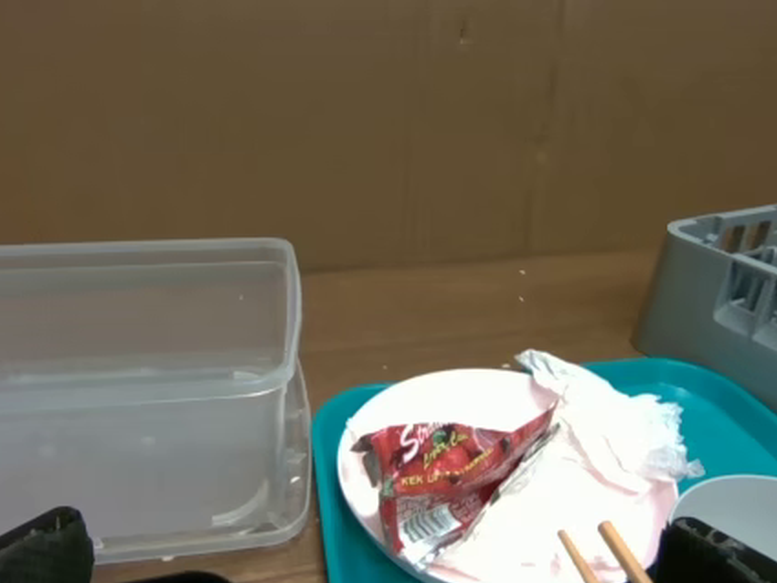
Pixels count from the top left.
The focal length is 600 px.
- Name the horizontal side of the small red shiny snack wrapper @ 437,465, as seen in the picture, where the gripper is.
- Left.
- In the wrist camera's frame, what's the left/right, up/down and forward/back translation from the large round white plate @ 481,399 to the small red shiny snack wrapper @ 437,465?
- 0.042 metres to the left, 0.017 metres down and 0.121 metres back.
